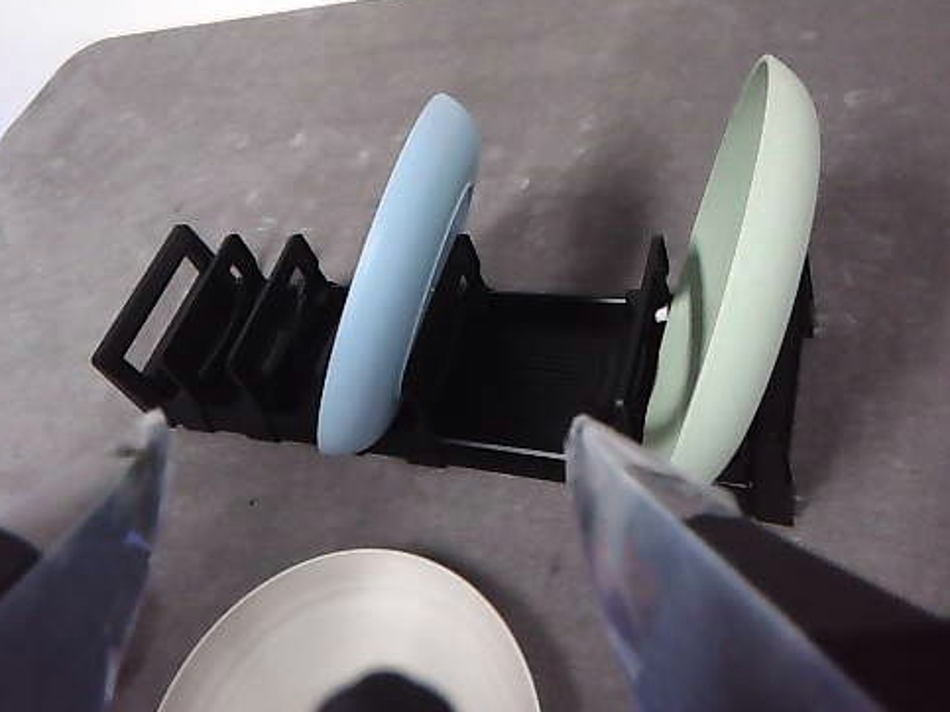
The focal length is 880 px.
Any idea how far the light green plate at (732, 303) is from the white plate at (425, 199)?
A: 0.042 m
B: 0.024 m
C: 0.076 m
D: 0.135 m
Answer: D
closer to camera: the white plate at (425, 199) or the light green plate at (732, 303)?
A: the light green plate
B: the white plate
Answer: A
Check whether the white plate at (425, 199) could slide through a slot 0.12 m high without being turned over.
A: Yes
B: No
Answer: B
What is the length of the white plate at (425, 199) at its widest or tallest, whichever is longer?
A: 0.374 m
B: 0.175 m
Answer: B
